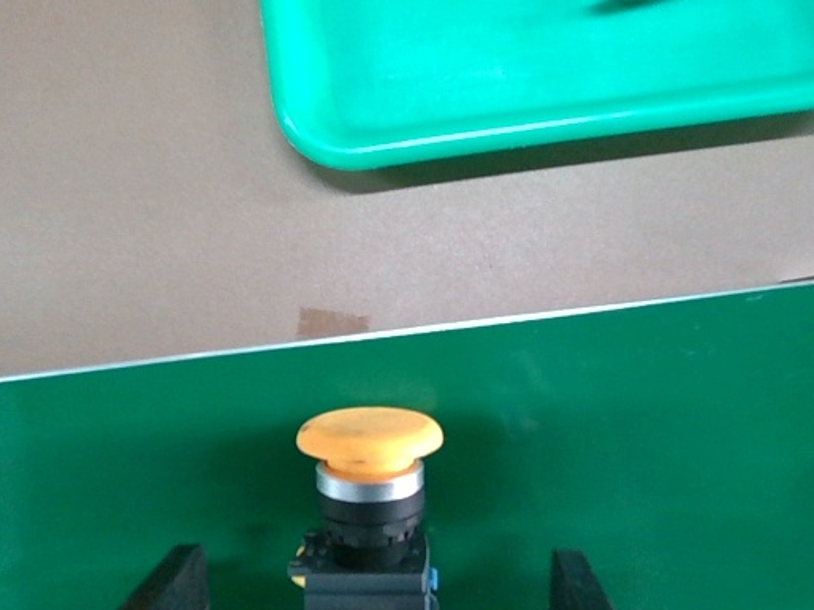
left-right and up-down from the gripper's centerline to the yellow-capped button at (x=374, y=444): Left: 0.2 cm, up: 3.6 cm.
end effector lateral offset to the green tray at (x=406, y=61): Right: 0.4 cm.
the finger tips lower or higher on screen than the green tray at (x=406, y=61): Lower.
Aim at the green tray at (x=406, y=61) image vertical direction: Up.
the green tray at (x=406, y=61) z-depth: 25.2 cm.
